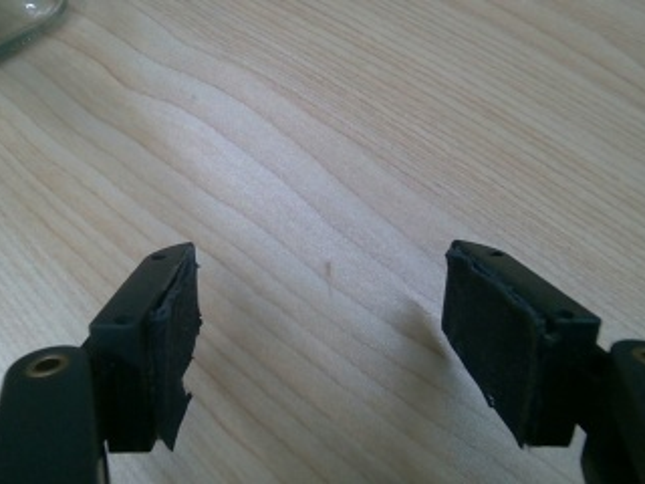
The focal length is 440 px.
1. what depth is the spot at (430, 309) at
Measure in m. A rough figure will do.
Approx. 0.12 m.
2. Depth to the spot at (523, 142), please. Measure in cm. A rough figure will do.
Approx. 14 cm.
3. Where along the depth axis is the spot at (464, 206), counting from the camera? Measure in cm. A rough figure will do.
Approx. 13 cm.
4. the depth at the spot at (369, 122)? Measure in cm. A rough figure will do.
Approx. 14 cm.
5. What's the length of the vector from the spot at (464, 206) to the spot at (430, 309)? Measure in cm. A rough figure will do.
Approx. 3 cm.
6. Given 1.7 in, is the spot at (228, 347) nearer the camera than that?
No.
